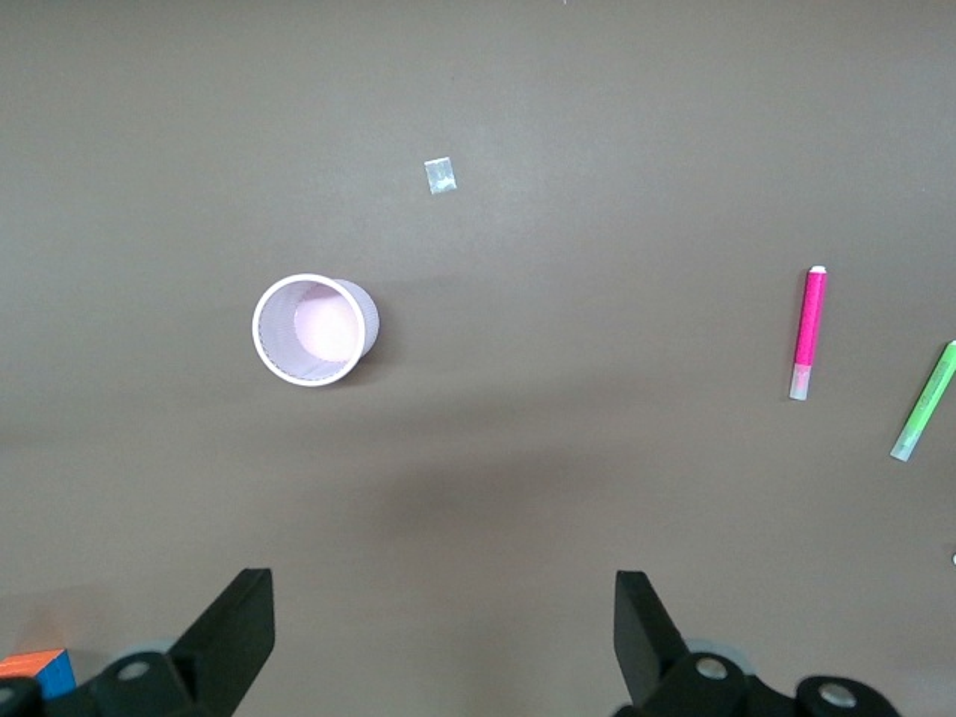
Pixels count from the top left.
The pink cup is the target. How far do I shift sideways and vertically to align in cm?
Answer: left 15.4 cm, then up 5.9 cm
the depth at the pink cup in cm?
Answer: 55.3 cm
